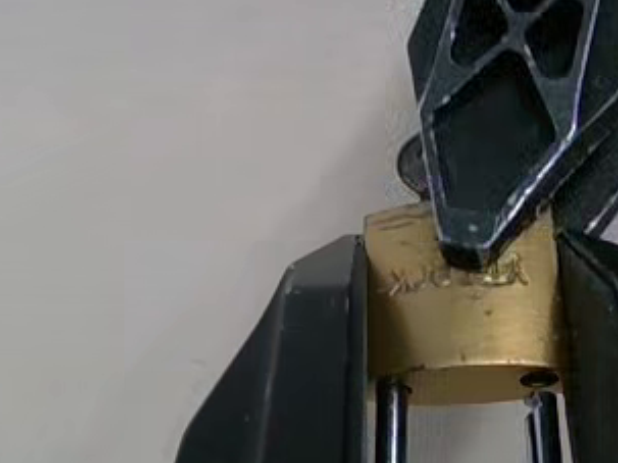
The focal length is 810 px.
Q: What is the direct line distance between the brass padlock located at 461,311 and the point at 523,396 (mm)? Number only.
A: 15
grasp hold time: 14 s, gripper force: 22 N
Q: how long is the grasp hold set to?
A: The grasp hold time is 14 s.
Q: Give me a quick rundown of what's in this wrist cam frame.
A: A brass-colored padlock with worn engraved lettering sits between black gripper parts, with its metal shackle legs pointing toward the bottom of the frame. Another black piece with cutouts overlaps the top of it. The background is a plain, pale surface.
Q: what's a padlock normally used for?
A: Locking doors, gates or lockers
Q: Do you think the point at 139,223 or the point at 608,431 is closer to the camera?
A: point at 608,431
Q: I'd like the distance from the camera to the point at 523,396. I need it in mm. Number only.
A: 91
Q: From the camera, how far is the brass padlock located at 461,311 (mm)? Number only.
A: 85
